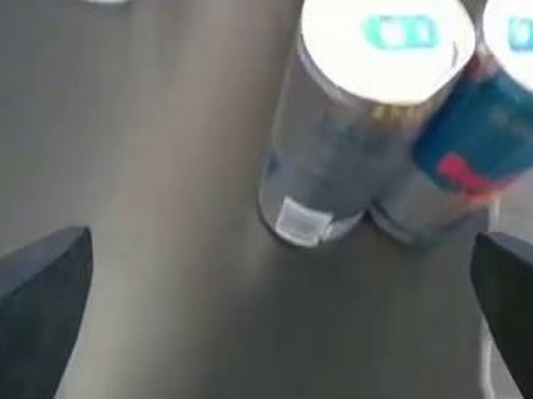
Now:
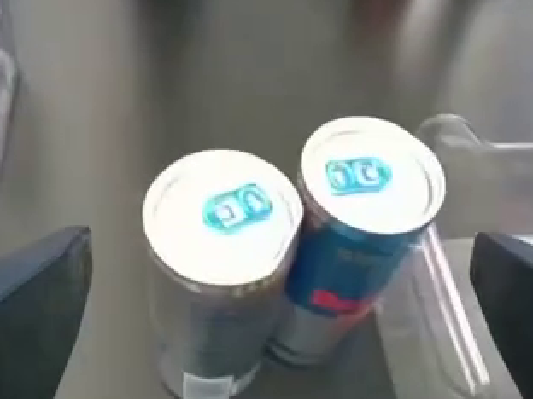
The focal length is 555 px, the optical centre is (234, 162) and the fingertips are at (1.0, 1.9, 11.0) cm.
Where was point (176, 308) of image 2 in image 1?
[306, 117]
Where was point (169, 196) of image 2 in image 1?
out of view
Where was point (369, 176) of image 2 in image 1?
out of view
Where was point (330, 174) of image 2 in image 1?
[513, 27]
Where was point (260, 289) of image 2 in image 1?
[402, 117]
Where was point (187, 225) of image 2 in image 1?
[344, 29]
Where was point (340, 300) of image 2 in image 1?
[470, 173]
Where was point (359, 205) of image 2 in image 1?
out of view
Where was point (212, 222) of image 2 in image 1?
[371, 36]
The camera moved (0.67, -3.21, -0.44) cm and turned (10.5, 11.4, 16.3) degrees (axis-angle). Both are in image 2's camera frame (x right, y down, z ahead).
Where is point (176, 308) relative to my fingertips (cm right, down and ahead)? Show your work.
Match in image 1: (306, 117)
Lens distortion: small
With the camera's turn undone = (306, 117) rotated by (-10.5, -11.4, -16.3) degrees = (195, 215)
Disparity in y = 215 - 308 = -93 px
Pixels from centre = 215 - 162 = 53 px
Depth = (focal length * move down - pixels from centre * move ahead) / disparity = (555 * (-3.21) - 53 * (-0.44)) / (-93) = (-1781.55 - (-23.32)) / (-93) = -1758.23 / (-93) = 18.9 cm
Right of the camera = (x - centre x) * depth / focal length = (176 - 234) * 18.9 / 555 = -2.0 cm
Down from the camera = (y - centre y) * depth / focal length = (308 - 162) * 18.9 / 555 = 5.0 cm
Offset = (right, down, depth) - fingertips = (-2.0, 5.0, 18.9) - (1.0, 1.9, 11.0) = (-3.0, 3.1, 7.9) cm
Between the fingers? no
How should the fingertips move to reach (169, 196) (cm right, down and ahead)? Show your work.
Match in image 1: out of view, so can't triangulate
Depth ~ 18.4 cm
Right of the camera = (x - centre x) * depth / focal length = (169 - 234) * 18.4 / 555 = -2.2 cm
Down from the camera = (y - centre y) * depth / focal length = (196 - 162) * 18.4 / 555 = 1.1 cm
Offset = (right, down, depth) - fingertips = (-2.2, 1.1, 18.4) - (1.0, 1.9, 11.0) = (-3.2, -0.8, 7.4) cm
Between the fingers? no
